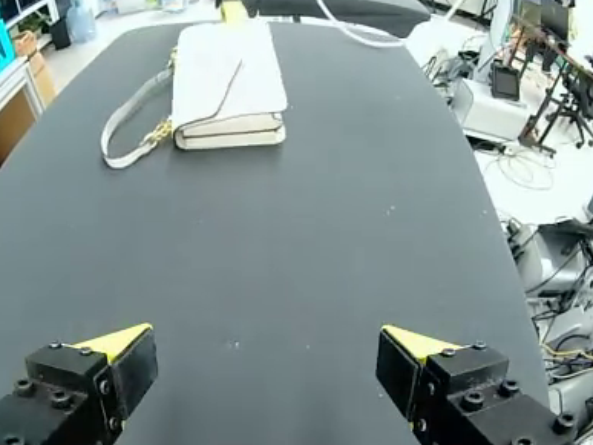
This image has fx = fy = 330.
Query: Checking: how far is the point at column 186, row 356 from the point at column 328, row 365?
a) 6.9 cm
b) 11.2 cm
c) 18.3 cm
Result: b)
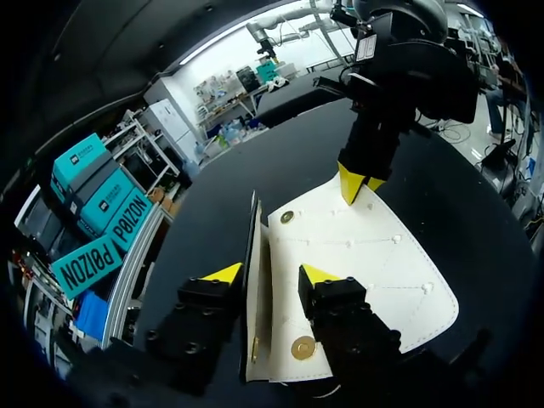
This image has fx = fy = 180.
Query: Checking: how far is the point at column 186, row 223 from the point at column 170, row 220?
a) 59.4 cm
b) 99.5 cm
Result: a)
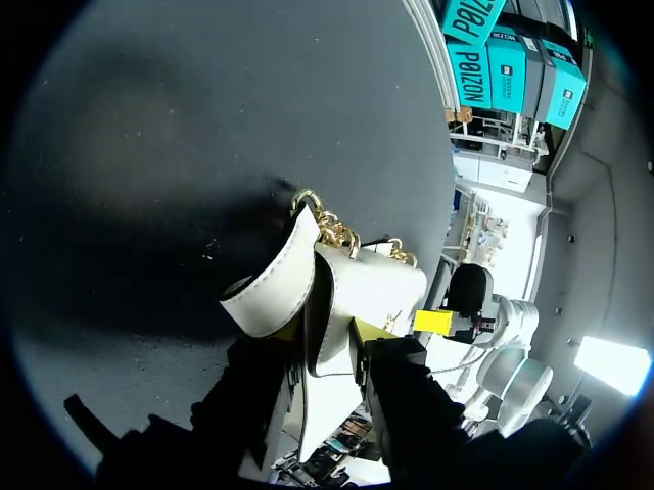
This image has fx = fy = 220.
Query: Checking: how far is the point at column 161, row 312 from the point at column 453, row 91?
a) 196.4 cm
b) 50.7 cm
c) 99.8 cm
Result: c)
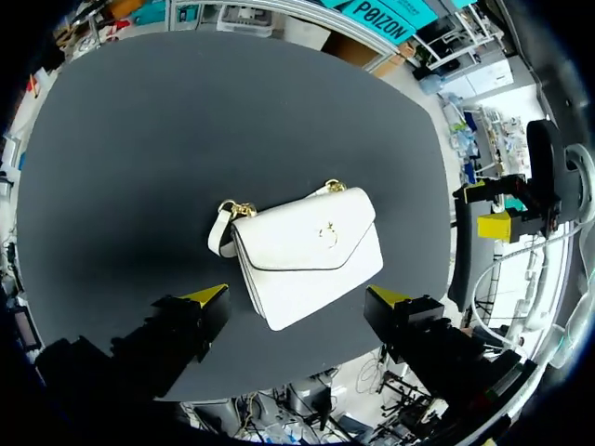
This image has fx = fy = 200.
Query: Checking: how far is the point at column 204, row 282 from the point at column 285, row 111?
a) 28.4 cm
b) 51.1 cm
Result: a)
